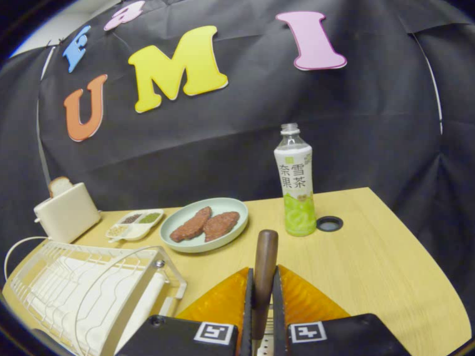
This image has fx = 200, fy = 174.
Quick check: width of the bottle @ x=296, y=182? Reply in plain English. The physical width of the bottle @ x=296, y=182 comes out to 5 cm.
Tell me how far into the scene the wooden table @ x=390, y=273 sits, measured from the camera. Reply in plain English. In this image, the depth of the wooden table @ x=390, y=273 is roughly 23 cm.
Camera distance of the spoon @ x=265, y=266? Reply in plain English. The distance between the lens and the spoon @ x=265, y=266 is 12 cm.
